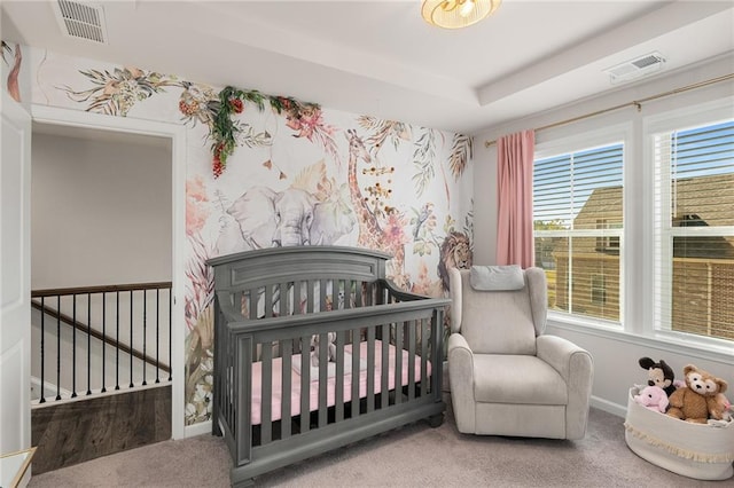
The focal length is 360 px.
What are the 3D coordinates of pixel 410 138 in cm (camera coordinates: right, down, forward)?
(39, -97, 333)

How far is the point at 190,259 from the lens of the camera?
237 centimetres

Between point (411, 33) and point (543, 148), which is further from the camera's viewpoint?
point (543, 148)

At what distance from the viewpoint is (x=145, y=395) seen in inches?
118

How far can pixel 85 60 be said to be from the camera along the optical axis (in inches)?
82.0

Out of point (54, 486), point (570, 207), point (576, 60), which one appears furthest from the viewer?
point (570, 207)

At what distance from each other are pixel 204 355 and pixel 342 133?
194 cm

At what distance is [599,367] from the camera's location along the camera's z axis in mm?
2730

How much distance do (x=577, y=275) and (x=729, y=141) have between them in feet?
4.14

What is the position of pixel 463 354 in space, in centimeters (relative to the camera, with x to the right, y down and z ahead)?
(60, 69, 226)

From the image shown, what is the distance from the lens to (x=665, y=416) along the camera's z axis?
1990 mm

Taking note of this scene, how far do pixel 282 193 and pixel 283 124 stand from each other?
51 centimetres

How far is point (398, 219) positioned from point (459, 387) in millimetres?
1540

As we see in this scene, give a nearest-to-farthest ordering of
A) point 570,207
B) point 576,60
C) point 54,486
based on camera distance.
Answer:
point 54,486 → point 576,60 → point 570,207

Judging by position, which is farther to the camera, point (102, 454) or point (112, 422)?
point (112, 422)

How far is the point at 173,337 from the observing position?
2336 mm

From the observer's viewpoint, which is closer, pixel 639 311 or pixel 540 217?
pixel 639 311

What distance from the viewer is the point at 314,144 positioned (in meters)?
2.83

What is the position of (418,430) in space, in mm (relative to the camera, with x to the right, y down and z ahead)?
(338, 1236, 2414)

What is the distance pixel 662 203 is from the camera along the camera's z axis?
2459 mm

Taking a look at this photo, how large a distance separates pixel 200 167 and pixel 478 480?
2.46 meters

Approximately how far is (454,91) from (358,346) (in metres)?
1.98

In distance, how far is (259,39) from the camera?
1.99 meters
